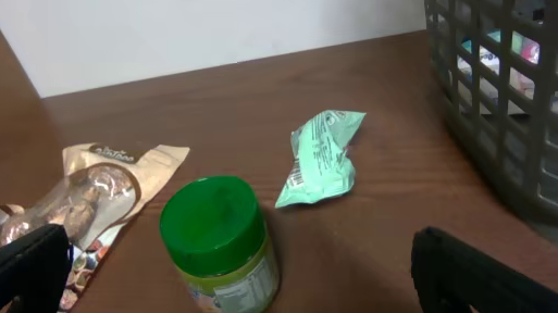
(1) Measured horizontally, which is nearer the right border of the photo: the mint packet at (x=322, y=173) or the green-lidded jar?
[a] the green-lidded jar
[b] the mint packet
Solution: [b] the mint packet
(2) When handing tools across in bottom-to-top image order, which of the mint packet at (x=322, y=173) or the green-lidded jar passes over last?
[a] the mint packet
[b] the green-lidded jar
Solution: [a] the mint packet
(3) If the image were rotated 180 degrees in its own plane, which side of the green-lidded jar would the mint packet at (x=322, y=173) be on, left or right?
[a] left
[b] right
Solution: [a] left
